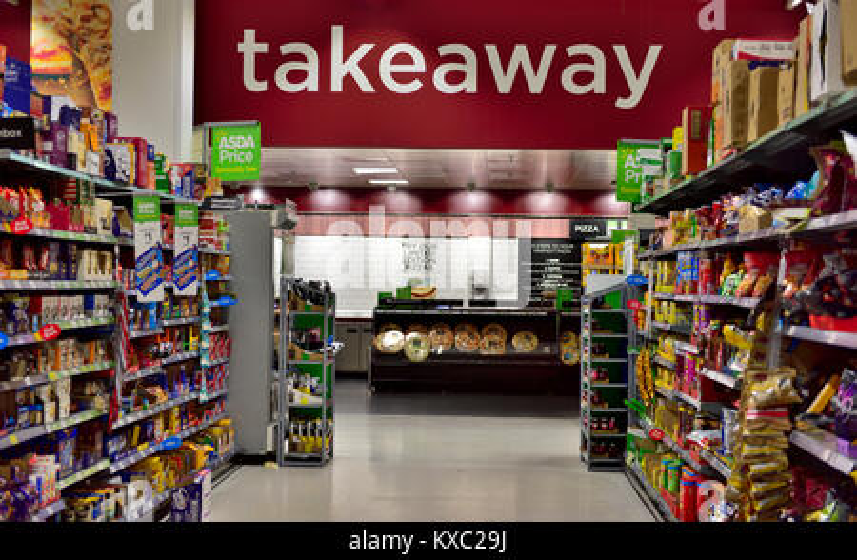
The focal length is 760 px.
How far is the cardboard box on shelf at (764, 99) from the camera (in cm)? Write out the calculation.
Edges: (762, 66), (762, 136)
Actual span ≈ 30.8 cm
Apparent span = 136 − 66 = 70 px
Depth = focal length × actual span / apparent span = 760 × 30.8 / 70 = 334.4 cm
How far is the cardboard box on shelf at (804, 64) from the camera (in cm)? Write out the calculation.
Edges: (804, 18), (801, 114)
Actual span ≈ 36.2 cm
Apparent span = √((804 − 801)² + (114 − 18)²) = 96 px
Depth = focal length × actual span / apparent span = 760 × 36.2 / 96 = 286.6 cm
